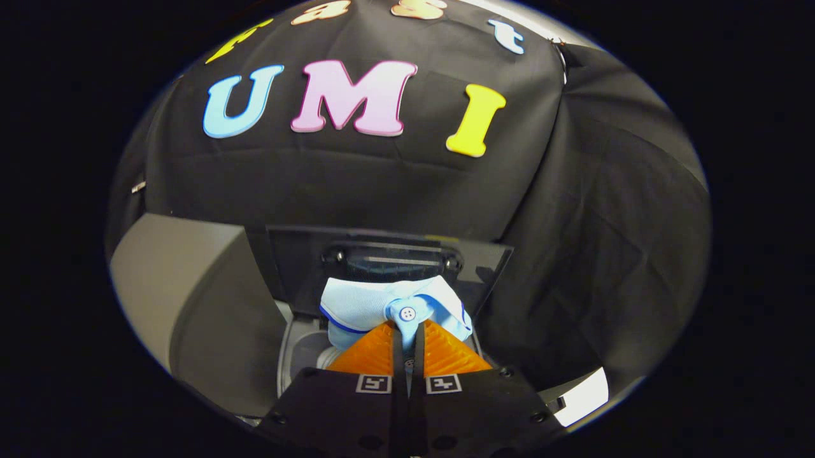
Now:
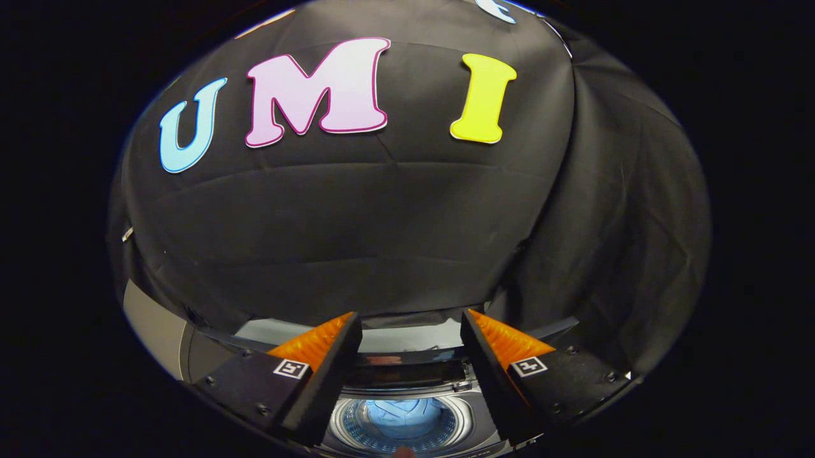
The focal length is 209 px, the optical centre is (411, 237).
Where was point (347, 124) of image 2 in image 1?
[374, 128]
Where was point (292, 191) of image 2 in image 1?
[318, 172]
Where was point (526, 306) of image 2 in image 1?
[495, 298]
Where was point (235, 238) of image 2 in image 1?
[254, 204]
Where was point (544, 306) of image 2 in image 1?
[510, 296]
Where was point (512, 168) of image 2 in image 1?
[490, 177]
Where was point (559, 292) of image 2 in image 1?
[523, 284]
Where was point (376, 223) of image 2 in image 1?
[379, 207]
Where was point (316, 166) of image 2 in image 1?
[343, 155]
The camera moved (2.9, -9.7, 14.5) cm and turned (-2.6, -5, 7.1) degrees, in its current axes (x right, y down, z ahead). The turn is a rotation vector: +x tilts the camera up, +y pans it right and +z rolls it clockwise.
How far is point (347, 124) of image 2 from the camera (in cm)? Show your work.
Match in image 1: (374, 128)
Lens distortion: too large to triangulate
Estimated depth ~ 38.2 cm
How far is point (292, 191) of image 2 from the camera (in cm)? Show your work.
Match in image 1: (318, 172)
Lens distortion: too large to triangulate
Estimated depth ~ 45.3 cm
